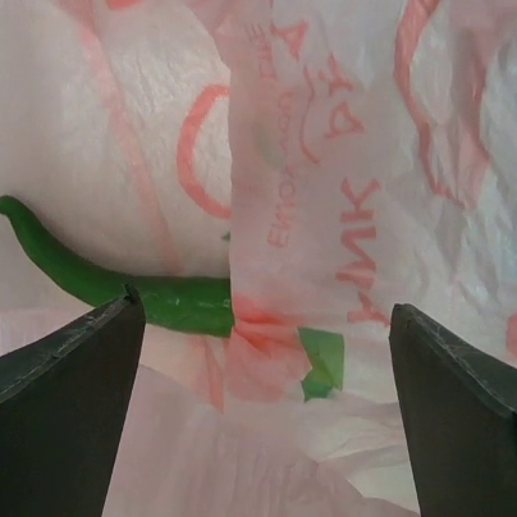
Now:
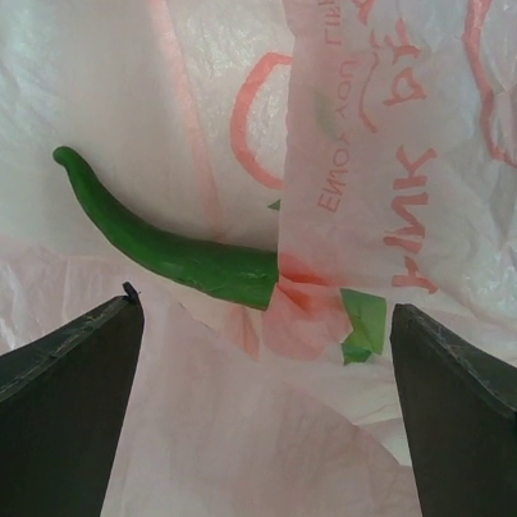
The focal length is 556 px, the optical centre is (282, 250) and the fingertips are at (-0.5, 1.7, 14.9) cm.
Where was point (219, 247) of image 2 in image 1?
[174, 281]
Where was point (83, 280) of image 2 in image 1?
[17, 337]
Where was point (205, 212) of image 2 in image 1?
[156, 249]
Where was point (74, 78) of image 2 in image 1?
[11, 124]
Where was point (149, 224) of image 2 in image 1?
[97, 265]
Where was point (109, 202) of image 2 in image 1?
[55, 247]
